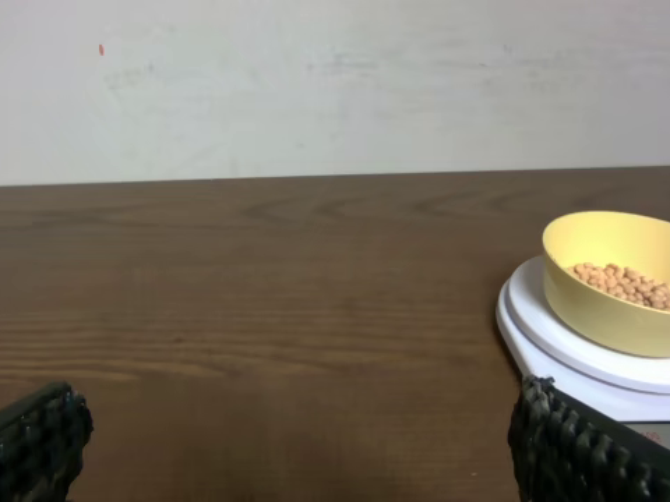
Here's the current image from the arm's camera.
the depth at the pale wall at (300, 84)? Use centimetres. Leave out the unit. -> 54.6
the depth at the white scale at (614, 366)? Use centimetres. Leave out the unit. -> 28.3
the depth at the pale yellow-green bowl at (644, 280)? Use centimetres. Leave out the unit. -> 34.1
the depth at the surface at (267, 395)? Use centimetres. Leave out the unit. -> 29.6
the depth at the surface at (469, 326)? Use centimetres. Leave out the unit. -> 36.3
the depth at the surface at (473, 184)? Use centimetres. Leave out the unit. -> 60.0
